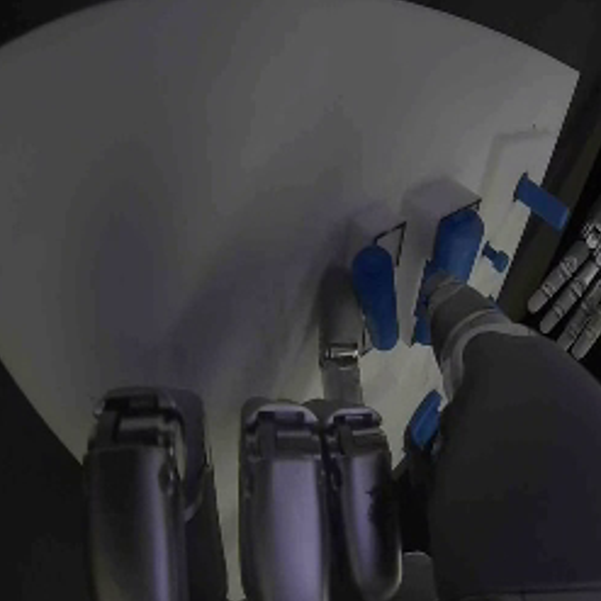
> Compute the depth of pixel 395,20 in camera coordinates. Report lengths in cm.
9.0 cm.
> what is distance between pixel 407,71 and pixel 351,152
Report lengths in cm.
3.1 cm.
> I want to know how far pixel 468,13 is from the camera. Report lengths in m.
0.104 m.
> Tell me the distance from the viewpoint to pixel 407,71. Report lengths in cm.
10.2 cm.
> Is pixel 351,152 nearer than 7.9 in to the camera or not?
Yep.
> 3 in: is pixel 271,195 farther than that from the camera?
Yep.
